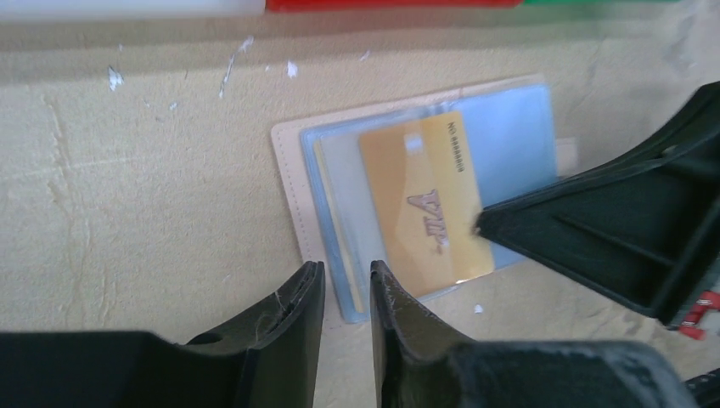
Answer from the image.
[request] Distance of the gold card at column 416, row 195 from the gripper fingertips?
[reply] 5.3 cm
